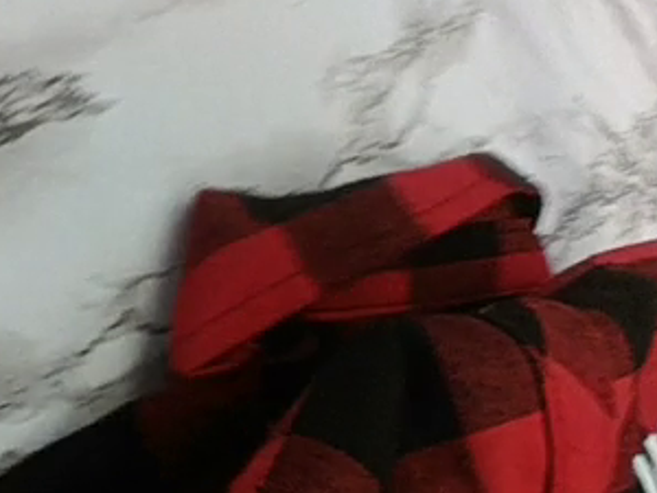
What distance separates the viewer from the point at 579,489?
15.2 centimetres

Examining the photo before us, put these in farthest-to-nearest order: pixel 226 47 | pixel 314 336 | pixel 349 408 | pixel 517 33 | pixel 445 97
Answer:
pixel 517 33 → pixel 445 97 → pixel 226 47 → pixel 314 336 → pixel 349 408

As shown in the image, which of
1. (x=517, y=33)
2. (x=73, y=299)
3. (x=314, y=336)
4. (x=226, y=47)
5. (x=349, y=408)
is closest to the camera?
(x=349, y=408)

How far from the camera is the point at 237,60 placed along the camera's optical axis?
0.660 ft

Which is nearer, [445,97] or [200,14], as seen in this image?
[200,14]

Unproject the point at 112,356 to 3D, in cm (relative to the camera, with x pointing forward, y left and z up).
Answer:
(16.0, 4.8, -2.4)

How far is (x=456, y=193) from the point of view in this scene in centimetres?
20.5

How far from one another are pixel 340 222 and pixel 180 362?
0.173ft

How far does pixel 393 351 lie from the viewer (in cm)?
14.9

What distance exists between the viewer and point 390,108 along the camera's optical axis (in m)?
0.241

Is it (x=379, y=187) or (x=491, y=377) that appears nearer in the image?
(x=491, y=377)

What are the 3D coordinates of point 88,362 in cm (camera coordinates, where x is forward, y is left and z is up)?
(15.6, 5.3, -2.5)

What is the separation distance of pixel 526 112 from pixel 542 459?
7.37 inches

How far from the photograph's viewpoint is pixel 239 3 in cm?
20.6

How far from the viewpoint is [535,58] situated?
0.316 metres

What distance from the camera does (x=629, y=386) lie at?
174mm

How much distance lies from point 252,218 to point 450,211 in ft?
0.189

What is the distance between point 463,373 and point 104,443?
0.077 meters

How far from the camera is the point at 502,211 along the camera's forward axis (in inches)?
8.68

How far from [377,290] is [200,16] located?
89mm

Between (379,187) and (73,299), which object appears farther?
(379,187)

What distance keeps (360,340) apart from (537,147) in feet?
0.591

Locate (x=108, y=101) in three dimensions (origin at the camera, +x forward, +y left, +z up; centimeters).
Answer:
(17.1, 5.2, 3.6)
